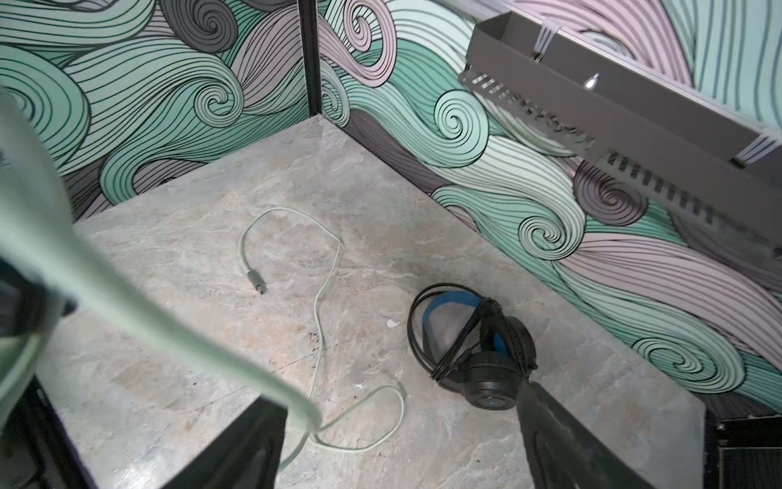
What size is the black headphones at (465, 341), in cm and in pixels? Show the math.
Real span ≈ 22.2 cm
Opposite edges: (410, 309), (527, 378)
Span in the image = √((527 - 410)² + (378 - 309)²) = 136 px
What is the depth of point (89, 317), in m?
0.437
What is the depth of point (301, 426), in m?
0.401
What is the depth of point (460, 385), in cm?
42.6
